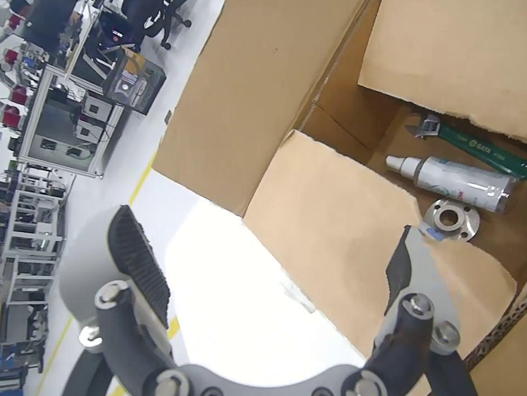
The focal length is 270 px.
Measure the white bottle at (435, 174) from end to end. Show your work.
Actual size ≈ 13.9 cm
Edge pixels: (386, 160), (509, 196)
Apparent size = √((509 - 386)² + (196 - 160)²) = 128 px
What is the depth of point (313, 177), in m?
0.249
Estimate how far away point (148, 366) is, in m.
0.066
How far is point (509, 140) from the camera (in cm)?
27.7
